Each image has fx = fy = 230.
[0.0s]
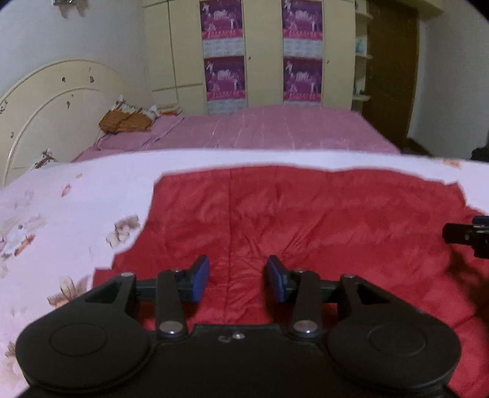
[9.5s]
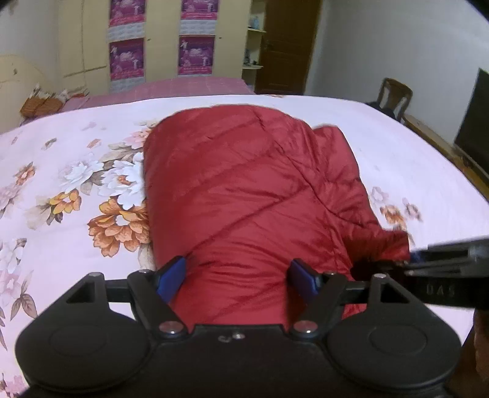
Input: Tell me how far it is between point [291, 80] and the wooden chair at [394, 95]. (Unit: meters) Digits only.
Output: 1.61
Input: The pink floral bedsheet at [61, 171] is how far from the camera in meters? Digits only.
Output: 0.30
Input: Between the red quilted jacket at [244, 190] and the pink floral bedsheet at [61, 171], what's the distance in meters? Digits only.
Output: 0.34
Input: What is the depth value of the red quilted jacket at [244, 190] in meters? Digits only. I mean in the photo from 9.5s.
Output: 0.17
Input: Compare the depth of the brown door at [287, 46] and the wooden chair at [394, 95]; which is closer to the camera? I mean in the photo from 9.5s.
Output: wooden chair
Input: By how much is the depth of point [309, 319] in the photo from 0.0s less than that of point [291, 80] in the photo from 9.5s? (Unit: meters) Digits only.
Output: 2.82
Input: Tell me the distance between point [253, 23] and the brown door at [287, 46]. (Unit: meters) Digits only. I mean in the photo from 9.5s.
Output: 0.63
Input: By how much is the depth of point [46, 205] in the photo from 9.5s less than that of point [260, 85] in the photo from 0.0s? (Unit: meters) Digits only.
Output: 1.68
